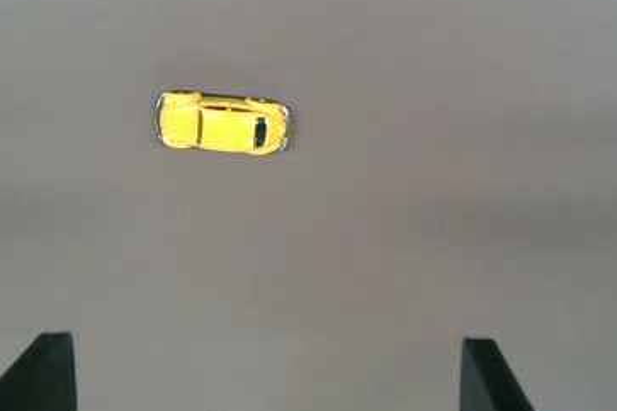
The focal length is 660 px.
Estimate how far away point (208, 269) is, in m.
0.60
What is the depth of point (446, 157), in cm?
57.0
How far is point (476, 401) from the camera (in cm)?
13.5
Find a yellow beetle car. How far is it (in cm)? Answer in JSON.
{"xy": [220, 123], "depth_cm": 53.2}
